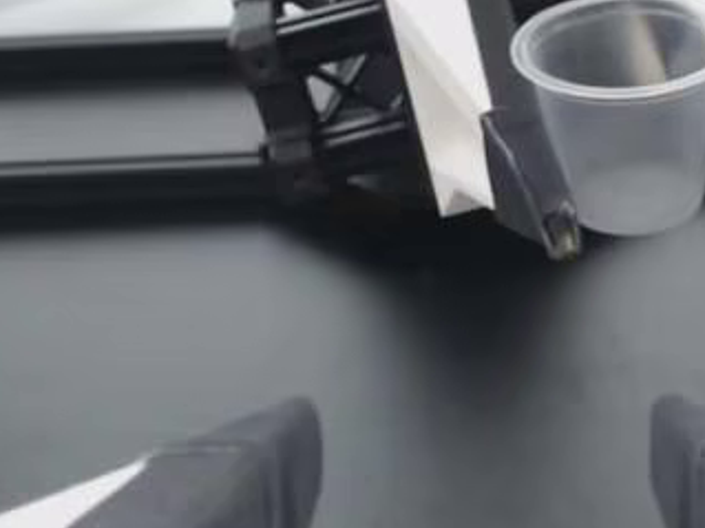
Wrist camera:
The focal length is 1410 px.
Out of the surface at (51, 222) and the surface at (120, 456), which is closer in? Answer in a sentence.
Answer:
It's the surface at (120, 456).
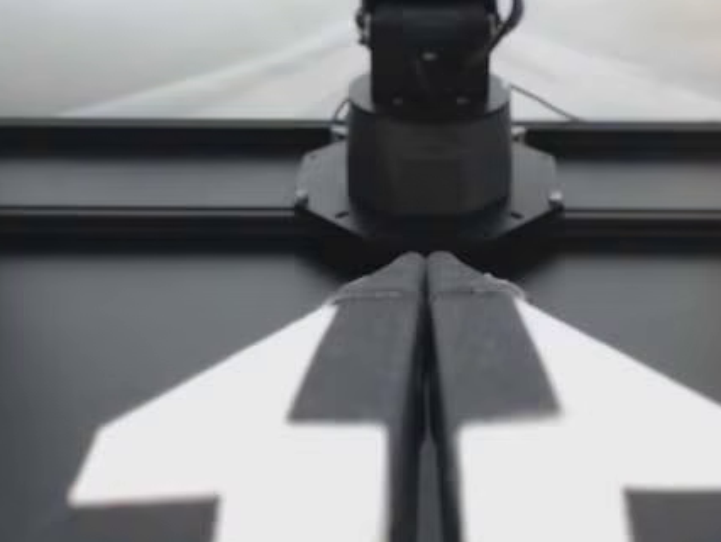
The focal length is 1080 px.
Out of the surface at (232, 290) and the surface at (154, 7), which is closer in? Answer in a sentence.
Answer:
It's the surface at (232, 290).
